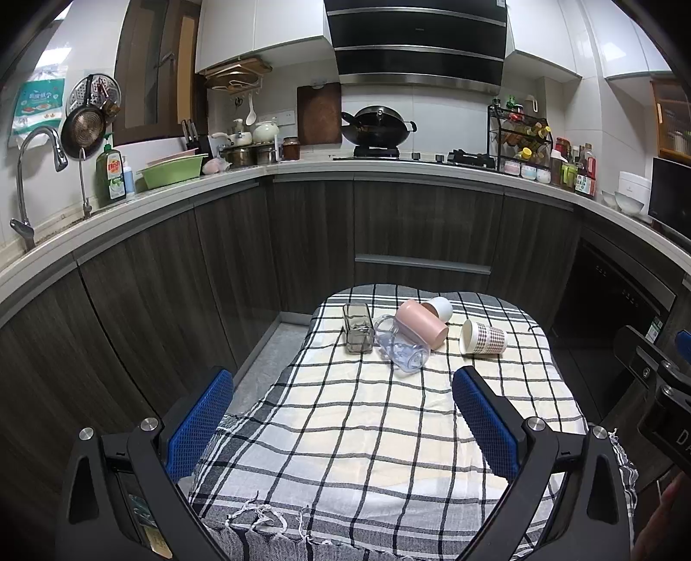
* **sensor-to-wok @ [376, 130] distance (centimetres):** 98.2
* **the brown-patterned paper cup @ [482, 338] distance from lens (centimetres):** 47.2
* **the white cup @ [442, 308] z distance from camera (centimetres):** 56.8
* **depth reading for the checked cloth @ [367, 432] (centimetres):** 36.6
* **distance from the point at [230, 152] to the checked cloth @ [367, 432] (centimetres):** 158.1
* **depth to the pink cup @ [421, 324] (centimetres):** 51.9
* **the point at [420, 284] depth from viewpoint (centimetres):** 110.6
